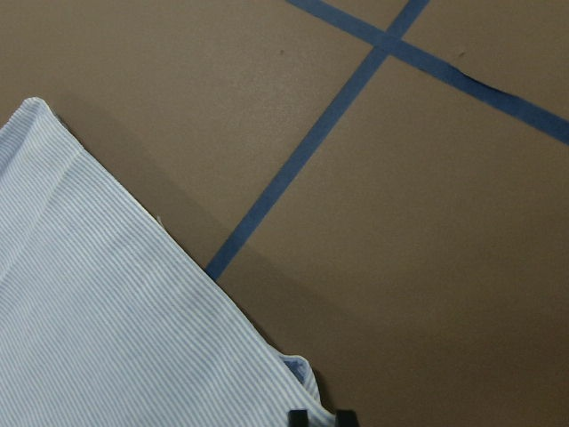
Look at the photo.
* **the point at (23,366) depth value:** 24.7 centimeters
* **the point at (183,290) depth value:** 22.3 centimeters
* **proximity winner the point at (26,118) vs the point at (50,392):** the point at (50,392)
